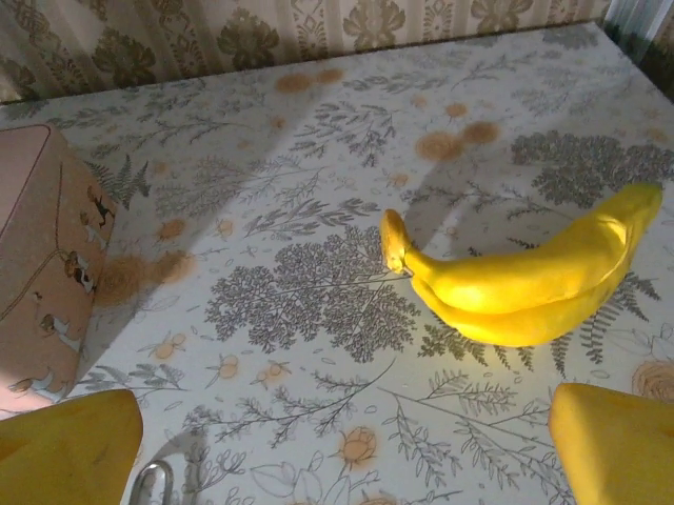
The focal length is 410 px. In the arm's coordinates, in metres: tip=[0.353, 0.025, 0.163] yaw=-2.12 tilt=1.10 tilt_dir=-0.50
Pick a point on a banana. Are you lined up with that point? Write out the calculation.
Banana: at (583, 255)
Spot straight below the gripper: (374, 496)
Gap right in the image ≈ 0.118 m
Gap up in the image ≈ 0.098 m
Image right, in the arm's axes = (cos(yaw), sin(yaw)) = (cos(-2.12), sin(-2.12)) = (-0.522, -0.853)
Image up, in the arm's axes = (-sin(yaw), cos(yaw)) = (0.853, -0.522)
Move = gap right × image right + gap up × image up = 0.118 × (-0.522, -0.853) + 0.098 × (0.853, -0.522) = (0.022, -0.152) m
Target = tip + move = (0.353, 0.025) + (0.022, -0.152) = (0.375, -0.127) m
Length of the move = √(0.022² + (-0.152)²) = 0.154 m
Lined up (within 0.02 m)? 0.154 ≥ 0.02, so no
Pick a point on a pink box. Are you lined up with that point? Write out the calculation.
Pink box: at (57, 213)
Spot straight below the gripper: (374, 496)
Gap right in the image ≈ -0.199 m
Gap up in the image ≈ 0.161 m
Image right, in the arm's axes = (cos(yaw), sin(yaw)) = (cos(-2.12), sin(-2.12)) = (-0.522, -0.853)
Image up, in the arm's axes = (-sin(yaw), cos(yaw)) = (0.853, -0.522)
Move = gap right × image right + gap up × image up = -0.199 × (-0.522, -0.853) + 0.161 × (0.853, -0.522) = (0.241, 0.086) m
Target = tip + move = (0.353, 0.025) + (0.241, 0.086) = (0.594, 0.111) m
Length of the move = √(0.241² + 0.086²) = 0.256 m
Lined up (within 0.02 m)? 0.256 ≥ 0.02, so no
